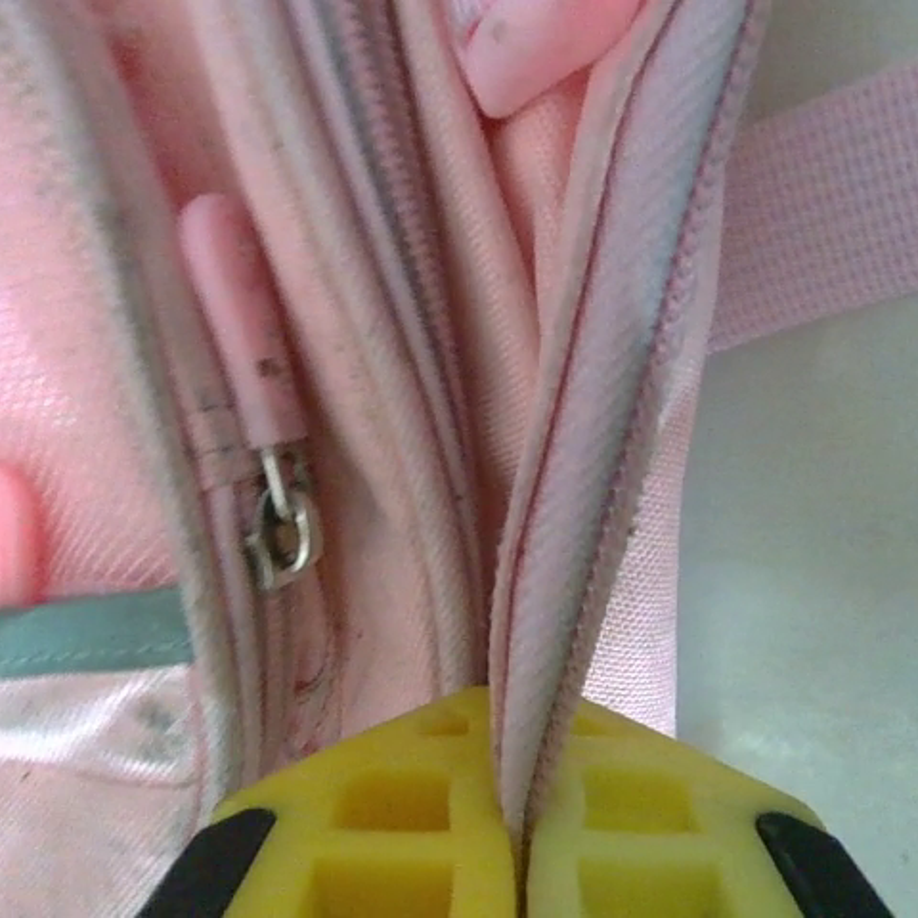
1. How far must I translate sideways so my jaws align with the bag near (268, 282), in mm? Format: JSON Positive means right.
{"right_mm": -34}
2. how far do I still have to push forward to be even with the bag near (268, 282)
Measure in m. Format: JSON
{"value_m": 0.034}
